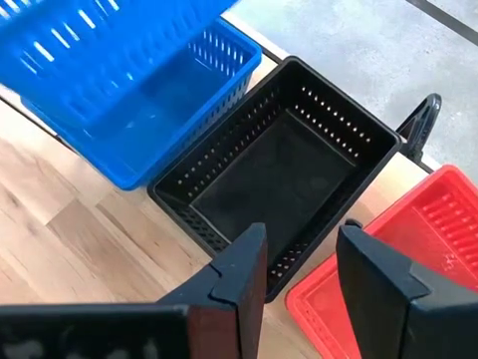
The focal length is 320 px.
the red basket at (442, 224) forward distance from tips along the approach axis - 15.7cm
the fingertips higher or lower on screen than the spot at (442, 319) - higher
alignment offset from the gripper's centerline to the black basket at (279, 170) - left 0.4cm / down 4.6cm
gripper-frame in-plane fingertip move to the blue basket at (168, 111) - left 12.0cm / up 0.5cm
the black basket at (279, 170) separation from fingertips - 21.0cm
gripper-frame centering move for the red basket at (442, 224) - right 14.0cm / down 8.0cm
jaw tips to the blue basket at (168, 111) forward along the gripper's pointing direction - 24.8cm
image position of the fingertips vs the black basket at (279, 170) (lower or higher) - lower
